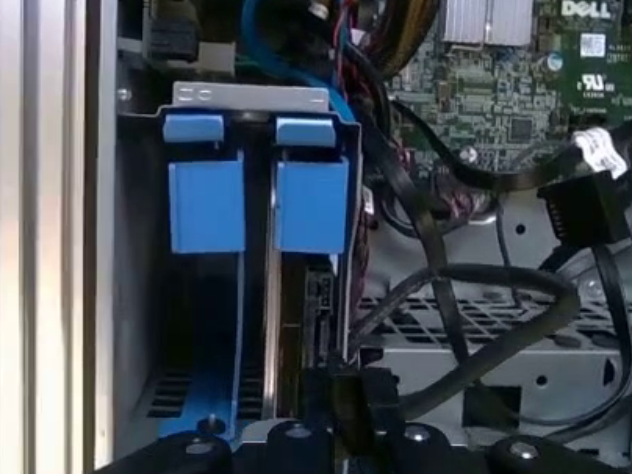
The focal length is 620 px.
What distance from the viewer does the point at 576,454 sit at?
10.8cm

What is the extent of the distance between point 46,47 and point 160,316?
157 millimetres

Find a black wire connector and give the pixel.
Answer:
(349, 379)

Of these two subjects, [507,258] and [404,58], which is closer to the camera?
[404,58]

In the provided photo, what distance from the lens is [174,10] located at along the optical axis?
194mm

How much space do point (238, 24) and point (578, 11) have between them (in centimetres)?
18.2

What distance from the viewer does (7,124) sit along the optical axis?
12.46 inches

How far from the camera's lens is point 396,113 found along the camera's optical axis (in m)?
0.31

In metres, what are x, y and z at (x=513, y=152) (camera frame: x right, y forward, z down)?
(0.102, 0.322, -0.044)

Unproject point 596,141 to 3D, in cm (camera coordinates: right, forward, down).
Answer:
(9.7, 21.5, -3.3)

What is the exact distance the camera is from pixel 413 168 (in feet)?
1.04

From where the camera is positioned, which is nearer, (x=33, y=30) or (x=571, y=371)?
(x=571, y=371)

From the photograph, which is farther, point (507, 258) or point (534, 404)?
point (507, 258)

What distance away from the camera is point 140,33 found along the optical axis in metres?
0.18

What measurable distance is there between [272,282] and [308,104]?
0.05m

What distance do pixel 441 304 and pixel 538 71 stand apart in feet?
0.49

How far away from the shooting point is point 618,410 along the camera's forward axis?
244mm

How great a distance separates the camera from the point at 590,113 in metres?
0.32
